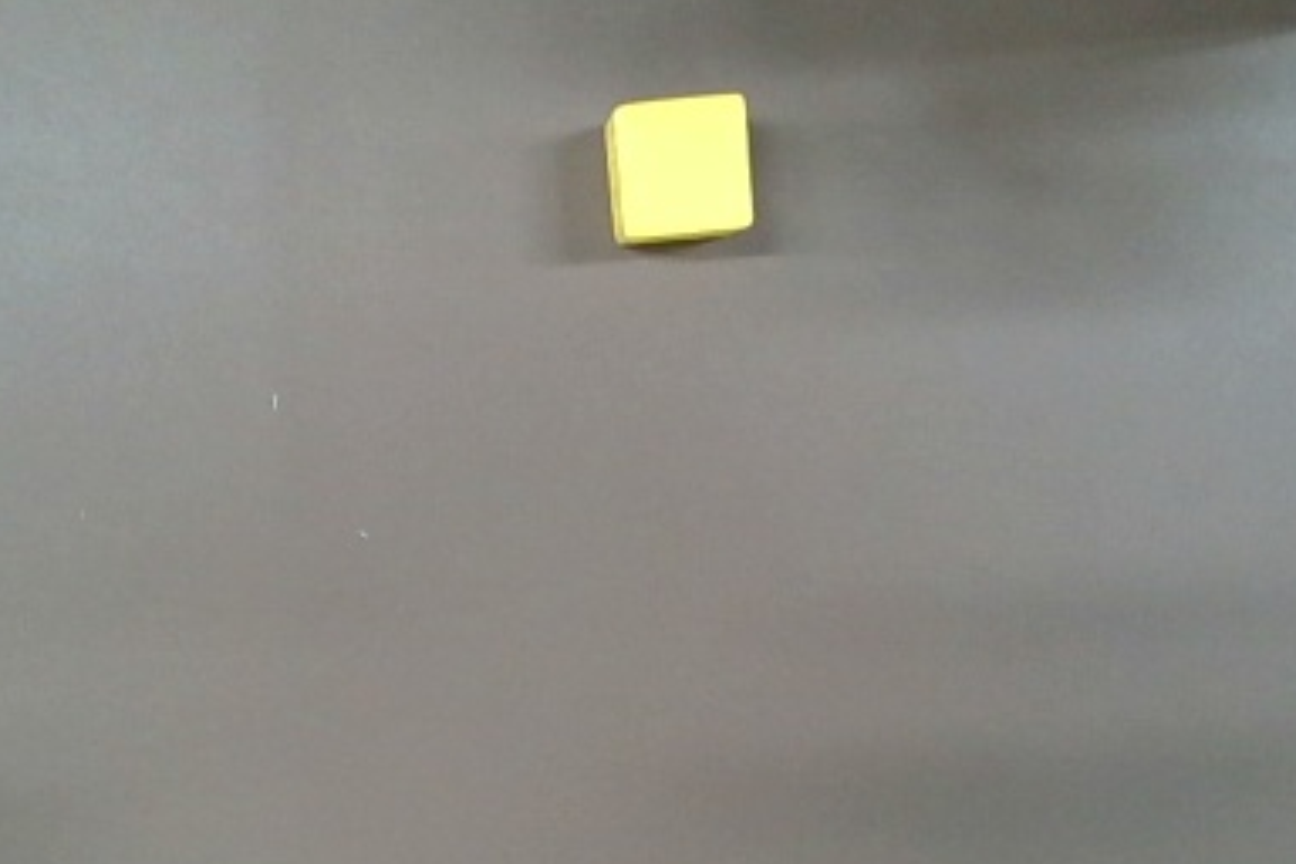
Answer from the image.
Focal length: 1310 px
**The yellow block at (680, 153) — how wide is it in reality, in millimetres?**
50 mm

